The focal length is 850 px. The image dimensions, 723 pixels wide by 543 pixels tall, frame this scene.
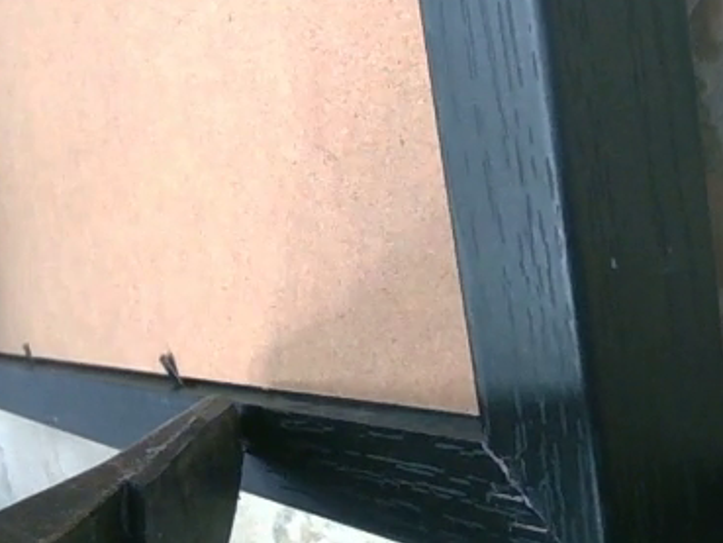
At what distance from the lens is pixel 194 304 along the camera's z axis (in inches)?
8.37

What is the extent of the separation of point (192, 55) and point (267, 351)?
2.69 inches

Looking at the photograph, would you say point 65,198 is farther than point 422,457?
Yes

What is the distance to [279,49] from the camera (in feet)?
0.570

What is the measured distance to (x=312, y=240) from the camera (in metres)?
0.173

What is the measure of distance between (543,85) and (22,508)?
7.6 centimetres

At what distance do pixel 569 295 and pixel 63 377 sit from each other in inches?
8.24

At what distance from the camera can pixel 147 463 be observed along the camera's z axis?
0.367 ft

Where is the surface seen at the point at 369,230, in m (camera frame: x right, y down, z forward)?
(0.002, -0.007, 0.158)

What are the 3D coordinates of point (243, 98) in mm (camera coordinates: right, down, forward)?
(-24, -36, 185)

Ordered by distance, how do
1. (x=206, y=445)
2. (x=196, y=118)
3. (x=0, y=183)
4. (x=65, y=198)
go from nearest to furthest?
(x=206, y=445) < (x=196, y=118) < (x=65, y=198) < (x=0, y=183)

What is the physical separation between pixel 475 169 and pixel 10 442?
429mm

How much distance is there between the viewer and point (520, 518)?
114 millimetres

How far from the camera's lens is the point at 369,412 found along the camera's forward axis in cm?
15.0

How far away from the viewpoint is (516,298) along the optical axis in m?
0.104

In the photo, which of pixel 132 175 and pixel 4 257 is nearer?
pixel 132 175

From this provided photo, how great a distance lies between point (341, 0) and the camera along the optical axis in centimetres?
15.6

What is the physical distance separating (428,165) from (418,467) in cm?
5.0

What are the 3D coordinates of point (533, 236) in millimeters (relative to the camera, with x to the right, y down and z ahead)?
(21, -4, 100)

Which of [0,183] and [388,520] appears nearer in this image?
[388,520]

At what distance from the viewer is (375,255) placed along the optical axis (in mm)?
158

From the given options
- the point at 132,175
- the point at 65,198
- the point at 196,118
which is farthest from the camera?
the point at 65,198

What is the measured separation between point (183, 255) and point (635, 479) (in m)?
0.141
